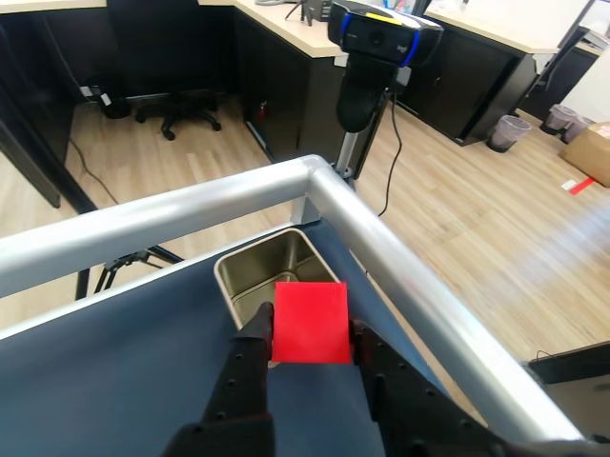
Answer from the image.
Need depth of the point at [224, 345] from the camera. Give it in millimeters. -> 218 millimeters
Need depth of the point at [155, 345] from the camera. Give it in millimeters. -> 214 millimeters
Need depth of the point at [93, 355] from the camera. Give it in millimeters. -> 206 millimeters
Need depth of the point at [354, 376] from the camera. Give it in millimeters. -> 214 millimeters
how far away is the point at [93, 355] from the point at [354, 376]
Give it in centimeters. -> 23.4 centimeters
